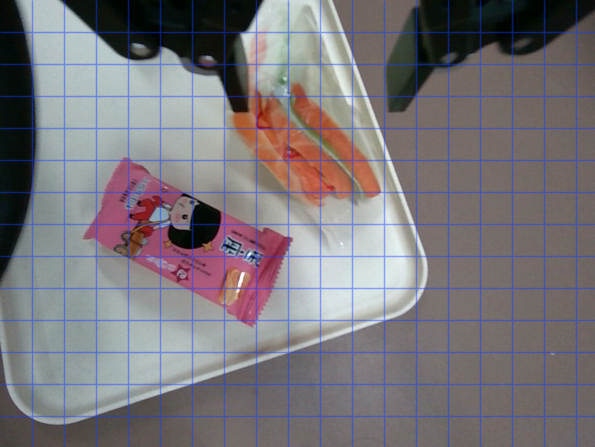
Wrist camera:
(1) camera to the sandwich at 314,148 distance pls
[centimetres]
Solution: 23.1cm
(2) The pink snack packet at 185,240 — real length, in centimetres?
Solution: 11.3cm
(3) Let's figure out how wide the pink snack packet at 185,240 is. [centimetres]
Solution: 4.7cm
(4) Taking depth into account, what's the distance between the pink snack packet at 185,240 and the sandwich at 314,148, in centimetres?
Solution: 9.9cm
